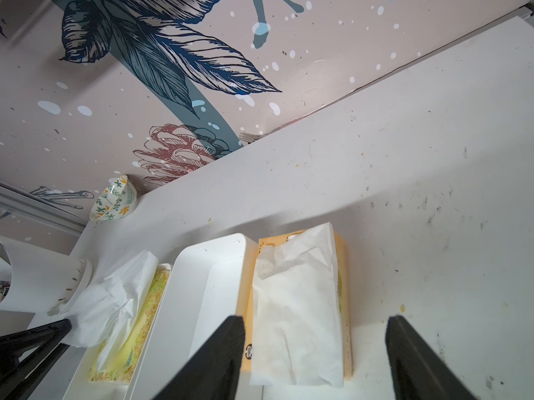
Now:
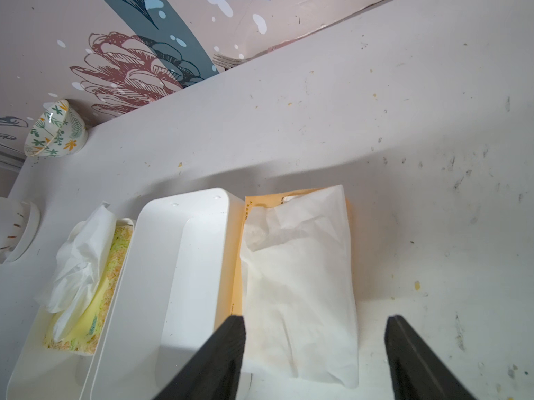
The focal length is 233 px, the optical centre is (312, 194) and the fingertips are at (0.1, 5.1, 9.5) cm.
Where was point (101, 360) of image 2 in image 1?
[136, 385]
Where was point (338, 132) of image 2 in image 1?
[335, 184]
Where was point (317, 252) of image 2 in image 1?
[311, 275]
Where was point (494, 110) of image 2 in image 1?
[456, 158]
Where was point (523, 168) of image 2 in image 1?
[482, 202]
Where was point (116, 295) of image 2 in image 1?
[152, 329]
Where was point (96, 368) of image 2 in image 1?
[131, 392]
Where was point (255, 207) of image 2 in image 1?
[266, 246]
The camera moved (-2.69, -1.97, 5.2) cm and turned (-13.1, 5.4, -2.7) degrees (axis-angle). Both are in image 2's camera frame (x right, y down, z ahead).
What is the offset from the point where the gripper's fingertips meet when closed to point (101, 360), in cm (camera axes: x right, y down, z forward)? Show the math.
Match in image 1: (136, 385)
Lens distortion: small
Corrected for the turn = (136, 385) rotated by (13.1, -5.4, 2.7) degrees = (121, 311)
Disparity in y = 311 − 360 = -49 px
Pixels from centre = 311 − 194 = 117 px
Depth = (focal length × move down − pixels from centre × move ahead) ÷ disparity = (233 × (-1.97) − 117 × 5.2) ÷ (-49) = (-459.01 − 608.4) ÷ (-49) = -1067.41 ÷ (-49) = 21.8 cm
Right of the camera ≈ -19.8 cm
Down from the camera ≈ 14.6 cm
From the fingertips = (right, down, depth) − fingertips = (-19.8, 14.6, 21.8) − (0.1, 5.1, 9.5) = (-19.9, 9.5, 12.3) cm
Would the fingertips close on that exact spot? no
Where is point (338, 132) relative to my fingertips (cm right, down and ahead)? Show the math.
Match in image 1: (335, 184)
Lens distortion: small
Corrected for the turn = (335, 184) rotated by (13.1, -5.4, 2.7) degrees = (315, 130)
Disparity in x = 315 − 338 = -23 px
Pixels from centre = 315 − 312 = 3 px
Depth = (focal length × move right − pixels from centre × move ahead) ÷ disparity = (233 × (-2.69) − 3 × 5.2) ÷ (-23) = (-626.77 − 15.6) ÷ (-23) = -642.37 ÷ (-23) = 27.9 cm
Right of the camera ≈ 3.2 cm
Down from the camera ≈ -7.0 cm
From the fingertips = (right, down, depth) − fingertips = (3.2, -7.0, 27.9) − (0.1, 5.1, 9.5) = (3.1, -12.1, 18.4) cm
Would the fingertips close on that exact spot? no
